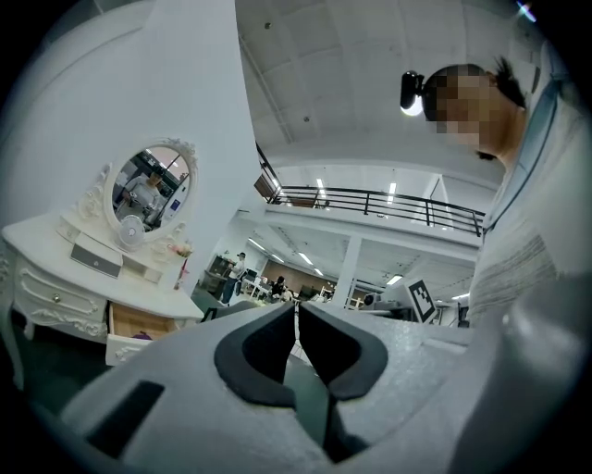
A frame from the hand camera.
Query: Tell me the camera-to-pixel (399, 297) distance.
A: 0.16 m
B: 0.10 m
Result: A
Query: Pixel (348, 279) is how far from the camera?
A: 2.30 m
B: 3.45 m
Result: A
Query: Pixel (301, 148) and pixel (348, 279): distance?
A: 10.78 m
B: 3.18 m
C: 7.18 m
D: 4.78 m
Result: D
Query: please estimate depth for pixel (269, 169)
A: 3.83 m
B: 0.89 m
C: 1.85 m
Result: A
